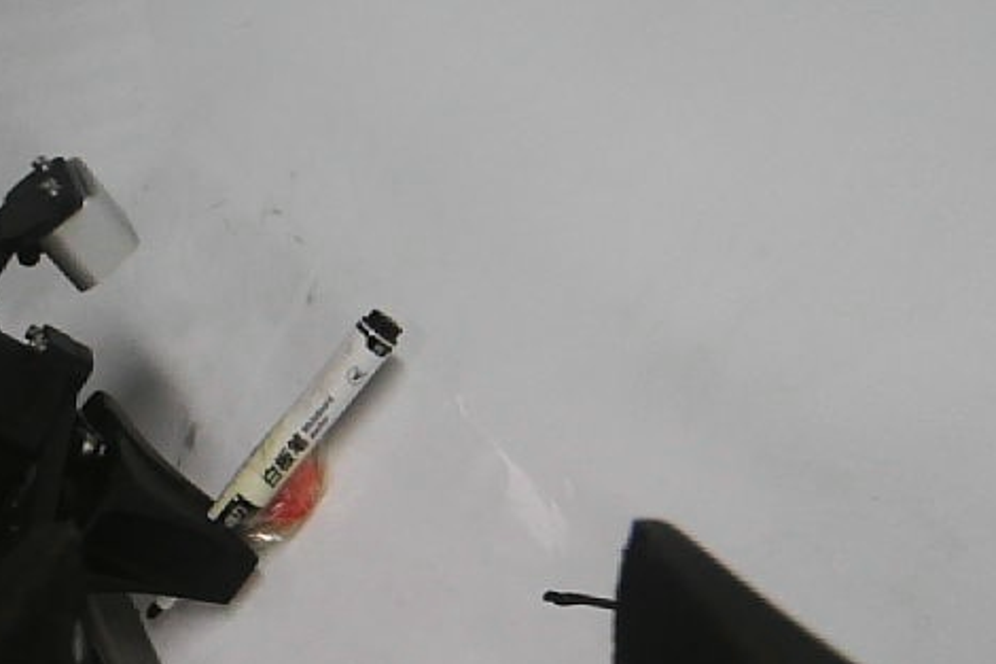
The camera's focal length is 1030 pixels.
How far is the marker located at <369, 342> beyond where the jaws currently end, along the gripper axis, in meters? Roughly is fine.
0.24
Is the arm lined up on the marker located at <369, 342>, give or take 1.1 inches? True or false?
False
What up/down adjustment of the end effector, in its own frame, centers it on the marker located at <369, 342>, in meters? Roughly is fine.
0.07 down
